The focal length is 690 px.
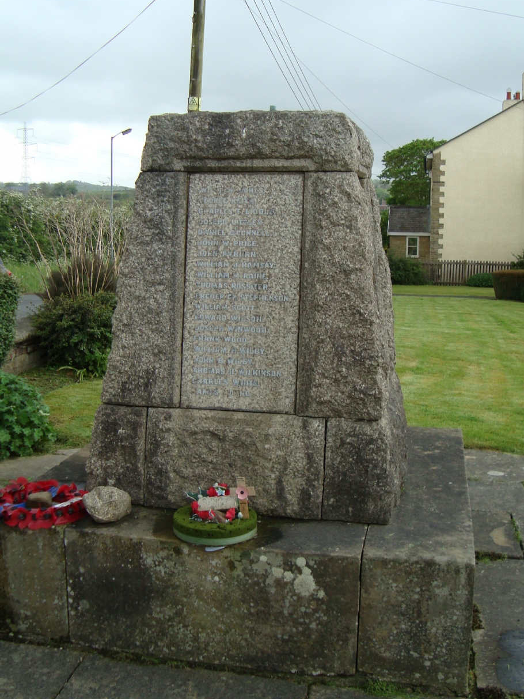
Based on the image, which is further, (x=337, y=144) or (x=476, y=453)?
(x=476, y=453)

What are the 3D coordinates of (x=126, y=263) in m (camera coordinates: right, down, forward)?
(-0.60, -0.38, 3.02)

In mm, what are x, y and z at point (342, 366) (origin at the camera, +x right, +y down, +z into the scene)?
(335, 69, 2882)

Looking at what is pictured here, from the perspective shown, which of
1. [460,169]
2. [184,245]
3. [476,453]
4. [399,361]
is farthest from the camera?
[460,169]

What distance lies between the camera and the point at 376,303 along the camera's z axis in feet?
9.96

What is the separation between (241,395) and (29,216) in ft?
65.9

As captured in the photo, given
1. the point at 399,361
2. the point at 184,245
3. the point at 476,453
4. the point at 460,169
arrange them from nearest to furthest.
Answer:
the point at 184,245, the point at 476,453, the point at 399,361, the point at 460,169

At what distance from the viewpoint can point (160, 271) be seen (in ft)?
9.86

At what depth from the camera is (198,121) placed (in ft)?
9.61

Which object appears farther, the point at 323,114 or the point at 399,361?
the point at 399,361

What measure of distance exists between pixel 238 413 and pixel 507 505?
2.15 meters

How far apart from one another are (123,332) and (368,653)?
1.62 metres

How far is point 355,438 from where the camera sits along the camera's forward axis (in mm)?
2878

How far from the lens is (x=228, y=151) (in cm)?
291

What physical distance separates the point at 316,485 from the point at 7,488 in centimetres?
131

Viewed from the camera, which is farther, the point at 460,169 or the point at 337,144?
the point at 460,169

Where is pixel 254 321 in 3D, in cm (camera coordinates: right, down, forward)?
(-3, -12, 299)

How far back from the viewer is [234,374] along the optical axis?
3.02m

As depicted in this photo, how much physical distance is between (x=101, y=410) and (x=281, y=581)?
3.59 feet

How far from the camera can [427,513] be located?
3.00 meters

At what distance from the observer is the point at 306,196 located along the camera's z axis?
9.51ft

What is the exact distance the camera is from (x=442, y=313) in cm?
1830

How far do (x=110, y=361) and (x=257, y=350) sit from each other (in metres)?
0.65
